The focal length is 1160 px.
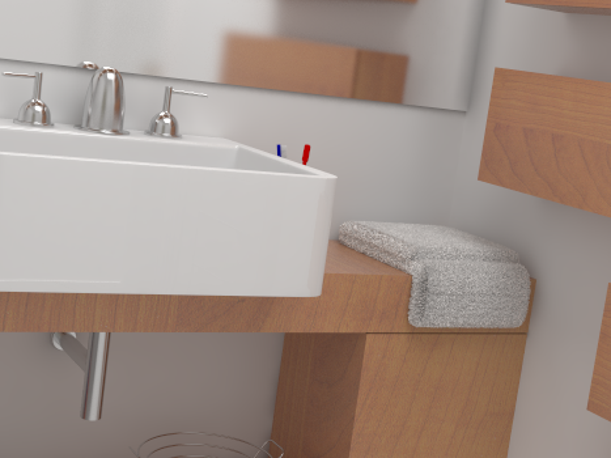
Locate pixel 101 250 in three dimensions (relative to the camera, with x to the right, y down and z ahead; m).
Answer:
(-0.33, 0.03, 1.89)

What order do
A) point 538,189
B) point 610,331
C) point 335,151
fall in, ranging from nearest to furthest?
point 610,331 < point 538,189 < point 335,151

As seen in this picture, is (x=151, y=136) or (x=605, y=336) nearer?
(x=605, y=336)

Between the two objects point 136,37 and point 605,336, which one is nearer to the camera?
point 605,336

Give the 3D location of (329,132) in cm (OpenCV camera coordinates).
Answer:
(5, -22, 266)

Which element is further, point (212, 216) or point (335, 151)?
point (335, 151)

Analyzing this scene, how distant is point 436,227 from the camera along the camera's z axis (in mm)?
2741

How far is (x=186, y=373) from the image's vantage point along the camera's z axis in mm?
2618

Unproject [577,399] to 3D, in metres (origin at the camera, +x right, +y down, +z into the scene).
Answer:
(0.57, 0.36, 2.43)

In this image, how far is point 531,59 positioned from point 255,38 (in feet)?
2.06

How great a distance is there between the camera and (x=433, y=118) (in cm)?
278

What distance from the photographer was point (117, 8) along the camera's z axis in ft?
7.76

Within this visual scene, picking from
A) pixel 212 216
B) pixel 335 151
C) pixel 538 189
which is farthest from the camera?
pixel 335 151

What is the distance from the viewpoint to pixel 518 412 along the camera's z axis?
2.60 m

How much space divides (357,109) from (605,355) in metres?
0.86

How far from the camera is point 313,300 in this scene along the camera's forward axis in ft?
7.58

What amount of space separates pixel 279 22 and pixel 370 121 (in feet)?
1.10

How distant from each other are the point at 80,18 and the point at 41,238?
667mm

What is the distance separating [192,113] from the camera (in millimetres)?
2497

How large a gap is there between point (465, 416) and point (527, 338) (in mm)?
224

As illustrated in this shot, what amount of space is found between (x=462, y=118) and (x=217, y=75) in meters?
0.66

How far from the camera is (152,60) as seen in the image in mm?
2423

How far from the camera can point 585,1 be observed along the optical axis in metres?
2.22
